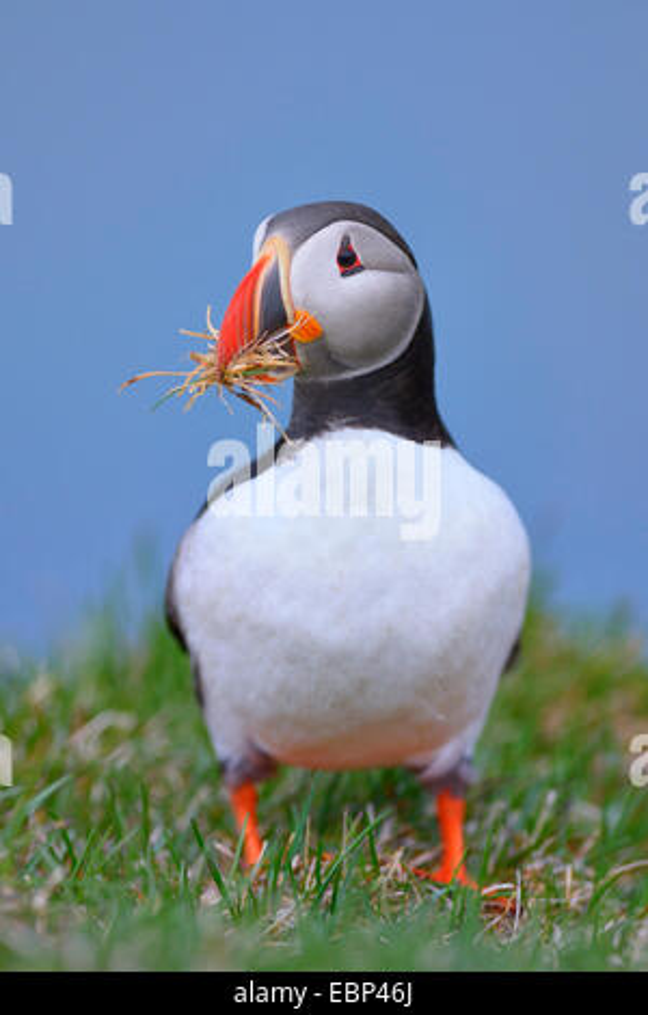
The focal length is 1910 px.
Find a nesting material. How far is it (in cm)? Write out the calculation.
Location: (236, 370)
Edge pixels: (122, 387), (297, 359)
Apparent span = sqrt((297 - 122)**2 + (387 - 359)**2) = 177 px
True span ~ 5.6 cm
Depth = focal length * true span / apparent span = 1910 * 5.6 / 177 = 60.4 cm
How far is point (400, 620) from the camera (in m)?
0.611
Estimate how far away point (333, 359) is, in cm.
61.9
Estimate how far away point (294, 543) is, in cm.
61.2
